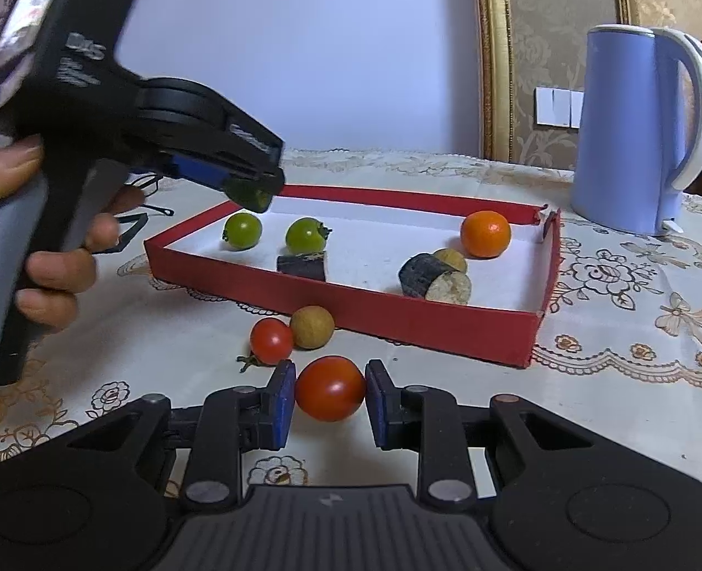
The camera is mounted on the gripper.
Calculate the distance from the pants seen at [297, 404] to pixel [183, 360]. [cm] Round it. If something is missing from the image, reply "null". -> null
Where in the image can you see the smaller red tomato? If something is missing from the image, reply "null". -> [271, 341]
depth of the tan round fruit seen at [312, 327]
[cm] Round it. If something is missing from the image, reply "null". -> Its depth is about 23 cm.
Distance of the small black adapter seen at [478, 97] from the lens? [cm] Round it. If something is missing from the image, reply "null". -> null
